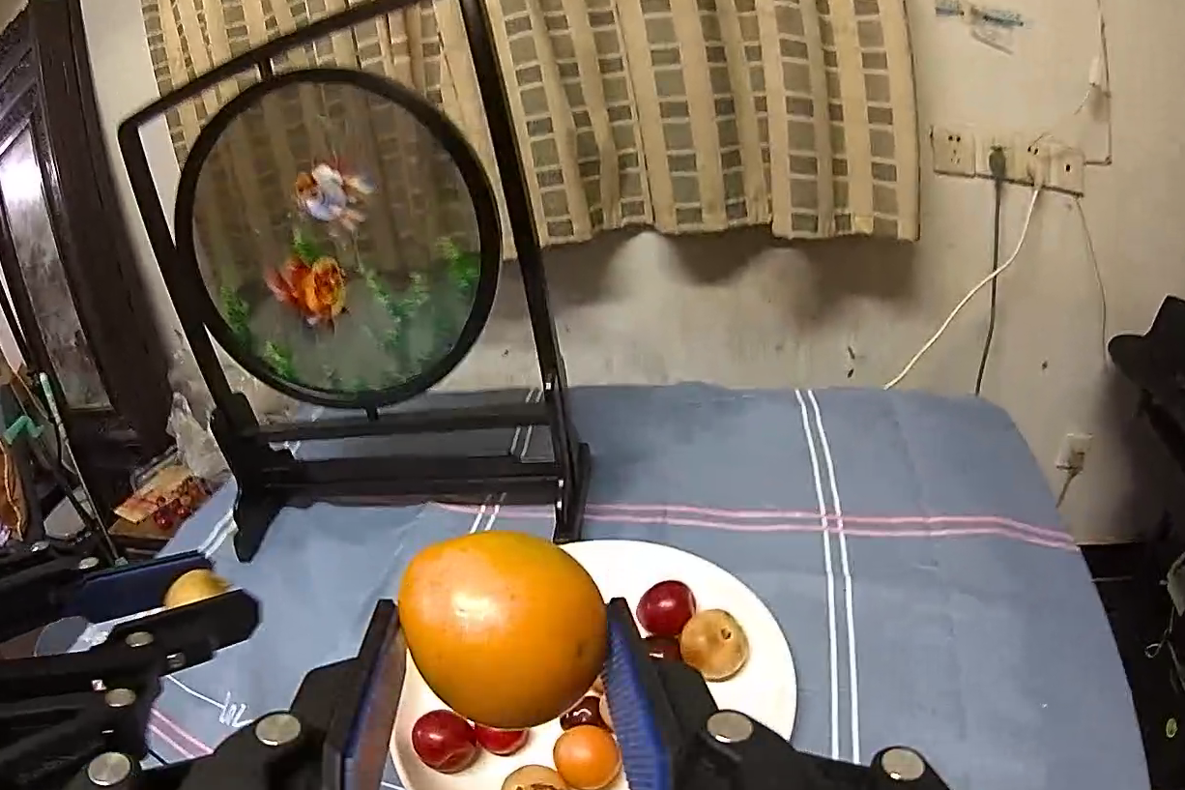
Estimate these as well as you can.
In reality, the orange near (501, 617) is 3.8 cm wide.
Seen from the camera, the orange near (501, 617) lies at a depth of 10.3 cm.
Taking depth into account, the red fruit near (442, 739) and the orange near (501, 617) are 26.4 cm apart.
